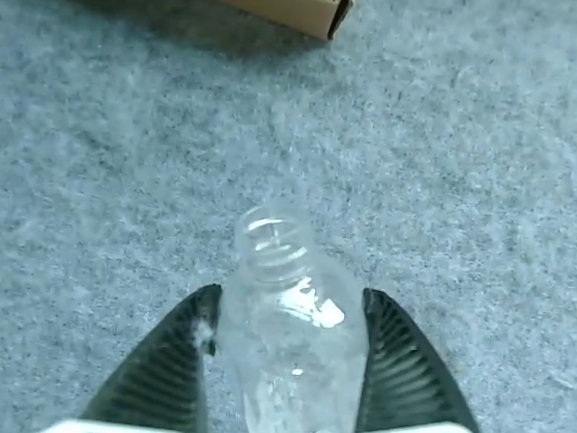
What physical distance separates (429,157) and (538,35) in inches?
3.23

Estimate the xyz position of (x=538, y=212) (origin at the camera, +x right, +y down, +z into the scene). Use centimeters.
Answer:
(12.3, -0.2, 20.9)

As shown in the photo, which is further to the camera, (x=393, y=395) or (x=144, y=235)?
(x=144, y=235)

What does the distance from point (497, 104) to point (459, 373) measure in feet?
0.431

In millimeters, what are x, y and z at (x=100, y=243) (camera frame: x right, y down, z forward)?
(-83, 12, 198)

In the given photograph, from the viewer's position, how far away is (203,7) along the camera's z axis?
0.661ft

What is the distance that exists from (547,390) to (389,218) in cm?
11.7

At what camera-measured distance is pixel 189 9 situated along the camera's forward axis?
7.92 inches

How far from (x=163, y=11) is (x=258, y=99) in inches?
2.25

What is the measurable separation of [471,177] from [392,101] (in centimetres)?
5.3

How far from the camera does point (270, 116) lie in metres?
0.202

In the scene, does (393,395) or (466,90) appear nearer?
(393,395)

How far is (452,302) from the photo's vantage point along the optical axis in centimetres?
20.7

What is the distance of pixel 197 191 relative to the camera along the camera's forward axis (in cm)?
20.1

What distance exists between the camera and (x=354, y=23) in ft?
0.672

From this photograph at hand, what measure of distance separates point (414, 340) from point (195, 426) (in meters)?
0.051

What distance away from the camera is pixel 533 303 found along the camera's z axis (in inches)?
8.24

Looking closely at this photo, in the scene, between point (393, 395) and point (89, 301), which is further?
point (89, 301)

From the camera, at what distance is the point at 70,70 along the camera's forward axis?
198 mm

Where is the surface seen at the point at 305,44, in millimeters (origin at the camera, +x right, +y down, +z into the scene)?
(8, -80, 203)

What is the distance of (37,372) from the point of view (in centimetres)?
19.6
